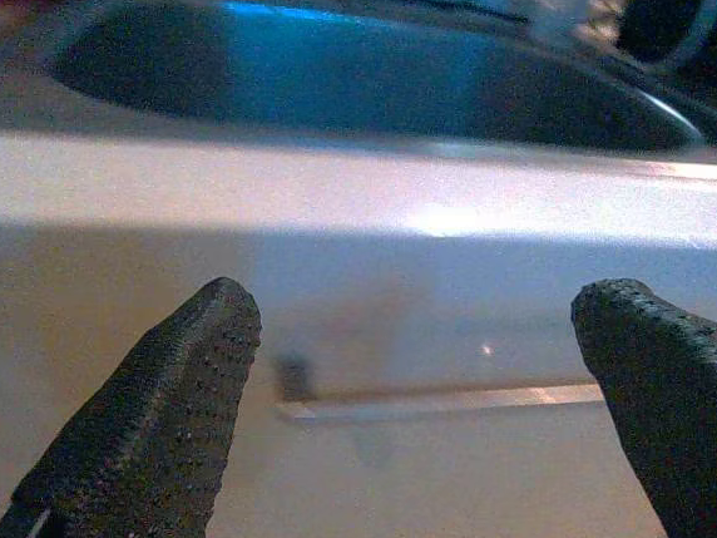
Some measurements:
(1) I want to know how far the cabinet handle located at x=451, y=400 is from the camera.
Solution: That's 23.6 centimetres.
(2) how about the point at x=663, y=252, is it farther than 10 centimetres from the camera
Return a boolean.
Solution: True
(3) please estimate depth for the point at x=662, y=353
Solution: Somewhere near 7.3 centimetres.
(4) Tell me which of the point at x=593, y=242 and the point at x=108, y=14 is more distant from the lens.
Solution: Farther: the point at x=108, y=14
(5) Along the viewing direction, how far away is the point at x=159, y=169?
Solution: 19.5 centimetres from the camera.
(6) Less than 60 centimetres between the lens and the point at x=365, y=376? Return a boolean.
Solution: True
